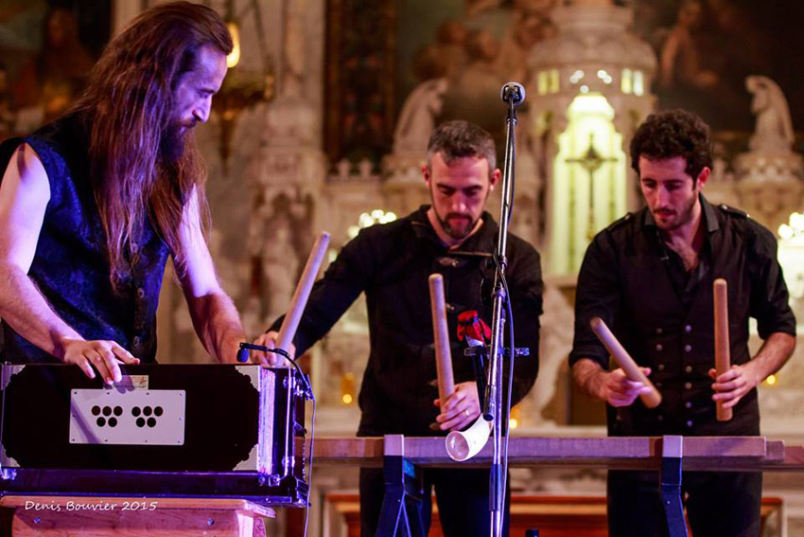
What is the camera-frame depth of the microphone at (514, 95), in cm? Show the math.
Edge pixels: (499, 93), (526, 93)
Actual size across the line of sight ≈ 5.7 cm
Size in pixels = 526 − 499 = 27 px
Focal length ≈ 2010 px
Distance from the camera = focal length × actual size / size in pixels = 2010 × 5.7 / 27 = 424.3 cm
